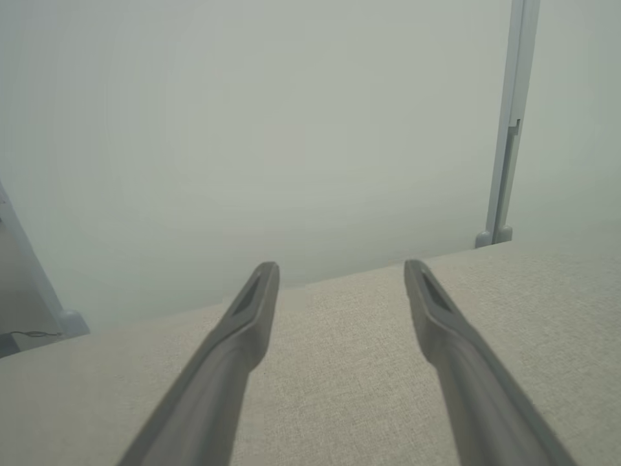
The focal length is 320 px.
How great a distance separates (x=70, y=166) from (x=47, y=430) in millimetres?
464

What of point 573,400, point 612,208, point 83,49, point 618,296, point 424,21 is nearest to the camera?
point 573,400

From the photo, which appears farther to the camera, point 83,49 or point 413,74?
point 413,74

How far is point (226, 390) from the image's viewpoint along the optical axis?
65mm

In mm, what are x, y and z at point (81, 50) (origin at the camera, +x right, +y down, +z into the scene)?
(-347, -278, 516)

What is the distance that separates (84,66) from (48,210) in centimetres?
25.3

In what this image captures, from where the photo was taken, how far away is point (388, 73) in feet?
1.96

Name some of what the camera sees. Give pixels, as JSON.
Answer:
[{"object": "cable", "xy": [37, 334]}]

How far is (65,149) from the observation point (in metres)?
0.56

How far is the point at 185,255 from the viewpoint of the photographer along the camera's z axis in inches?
26.08

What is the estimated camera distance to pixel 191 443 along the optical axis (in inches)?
2.10

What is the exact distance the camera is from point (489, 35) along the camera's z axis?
0.60 meters

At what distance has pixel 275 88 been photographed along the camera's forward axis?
57.8 cm

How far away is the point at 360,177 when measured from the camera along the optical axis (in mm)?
662

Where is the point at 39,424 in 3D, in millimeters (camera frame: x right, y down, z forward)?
(-214, 151, 254)

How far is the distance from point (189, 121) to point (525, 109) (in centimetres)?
70.0

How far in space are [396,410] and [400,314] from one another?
11.0 cm

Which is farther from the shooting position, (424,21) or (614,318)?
(424,21)
